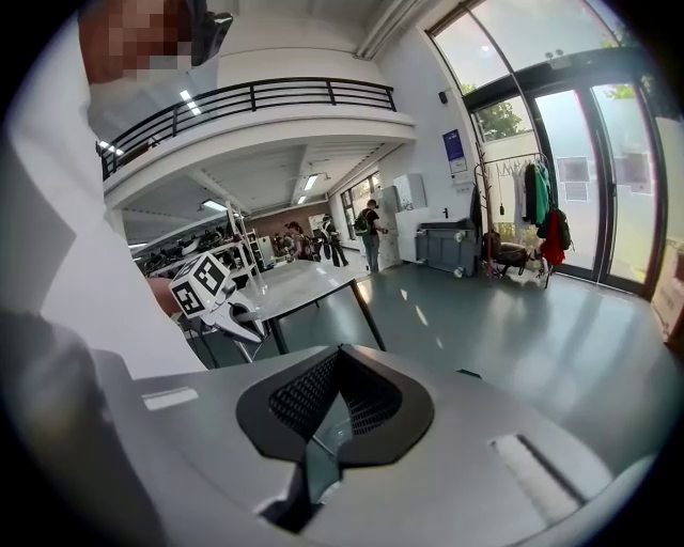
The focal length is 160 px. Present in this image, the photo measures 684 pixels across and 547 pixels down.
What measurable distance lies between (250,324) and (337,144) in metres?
3.343

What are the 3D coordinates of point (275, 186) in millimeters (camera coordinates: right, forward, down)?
(-1737, 3760, -2128)

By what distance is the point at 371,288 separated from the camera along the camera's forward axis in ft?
7.579

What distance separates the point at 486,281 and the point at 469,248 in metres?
0.475

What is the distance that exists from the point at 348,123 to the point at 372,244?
203.9cm

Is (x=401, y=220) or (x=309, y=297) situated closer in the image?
(x=309, y=297)

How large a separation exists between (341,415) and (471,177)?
2.943 m

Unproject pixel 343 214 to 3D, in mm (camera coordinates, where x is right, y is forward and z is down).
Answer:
(37, 4570, -1581)

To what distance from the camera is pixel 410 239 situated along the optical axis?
9.046 ft

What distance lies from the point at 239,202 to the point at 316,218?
2.251m

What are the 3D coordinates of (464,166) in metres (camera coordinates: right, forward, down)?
(1.723, 1.737, -1.448)

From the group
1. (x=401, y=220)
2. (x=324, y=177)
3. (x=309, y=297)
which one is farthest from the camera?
(x=324, y=177)

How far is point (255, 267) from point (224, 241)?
59.1 centimetres

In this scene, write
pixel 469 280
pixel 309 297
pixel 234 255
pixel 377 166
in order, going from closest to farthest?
pixel 309 297
pixel 469 280
pixel 234 255
pixel 377 166

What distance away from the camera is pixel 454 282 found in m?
1.834

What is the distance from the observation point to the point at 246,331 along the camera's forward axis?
0.254 meters

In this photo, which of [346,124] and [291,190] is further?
[291,190]

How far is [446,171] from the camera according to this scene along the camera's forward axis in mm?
2040

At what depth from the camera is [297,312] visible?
2.128m

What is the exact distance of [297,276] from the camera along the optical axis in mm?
1207

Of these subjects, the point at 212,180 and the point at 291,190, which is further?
the point at 291,190

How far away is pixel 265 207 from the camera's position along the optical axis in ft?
14.068

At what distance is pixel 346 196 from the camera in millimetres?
4457
